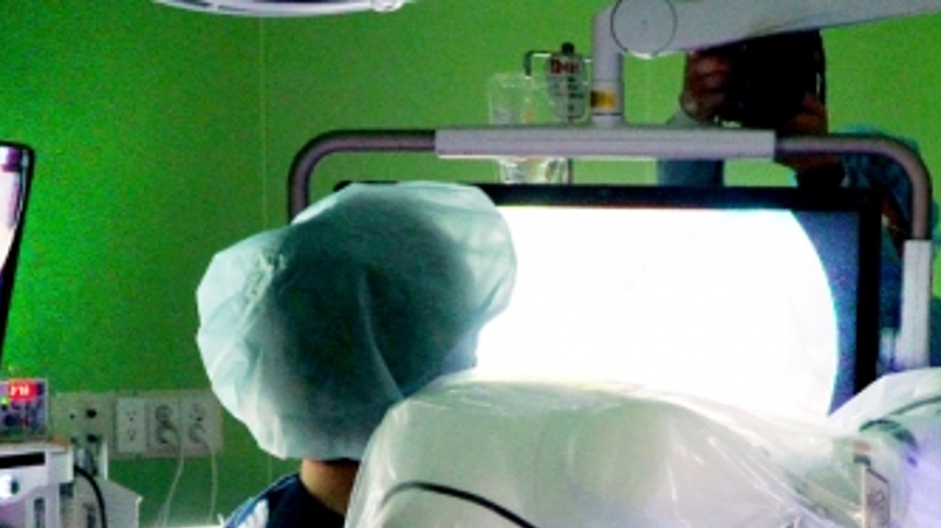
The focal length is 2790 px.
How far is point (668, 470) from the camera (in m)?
1.94
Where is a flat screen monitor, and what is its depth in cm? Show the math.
Pixel: (693, 292)
Edges: (518, 280), (877, 303)
Size in pixels = sqrt((877 - 518)^2 + (303 - 280)^2) = 360 px
True size: about 37.4 cm
Depth = focal length * true size / size in pixels = 2790 * 37.4 / 360 = 289.9 cm
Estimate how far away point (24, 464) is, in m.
3.68
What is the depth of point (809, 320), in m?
2.89
